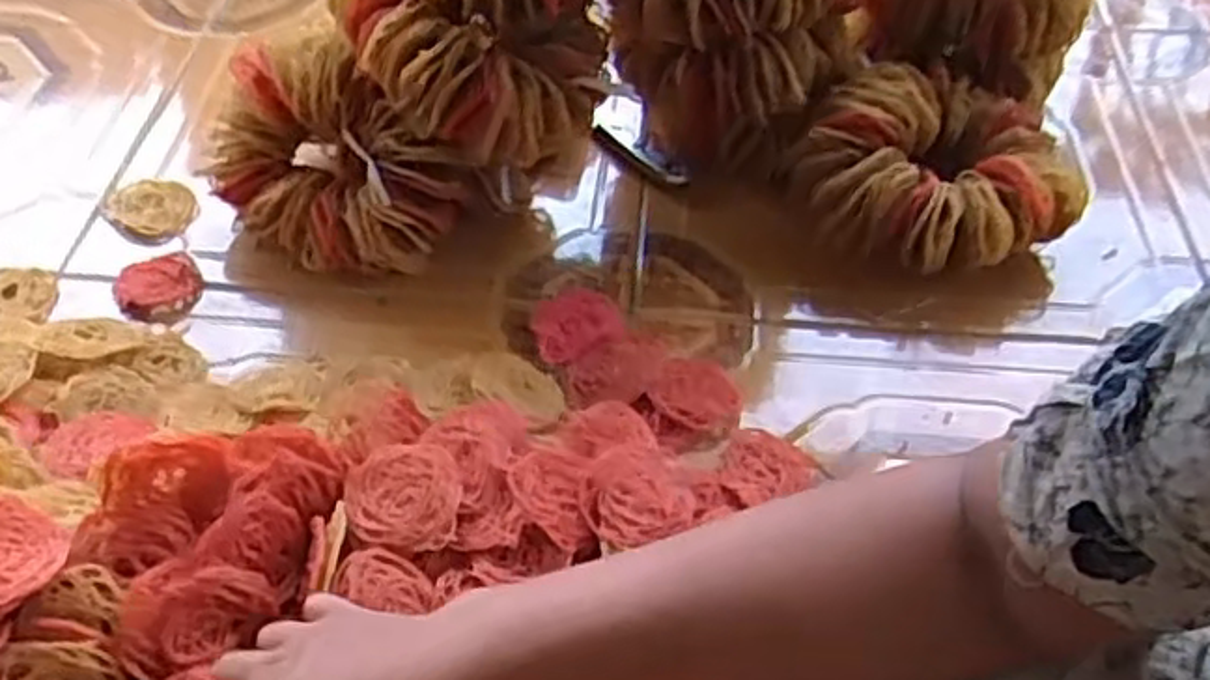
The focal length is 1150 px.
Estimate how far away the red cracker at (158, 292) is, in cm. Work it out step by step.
Edge pixels: (112, 287), (204, 287)
Real size ~ 6.3 cm
Size in pixels = 204 - 112 = 92 px
Depth = focal length * real size / size in pixels = 1150 * 6.3 / 92 = 78.8 cm
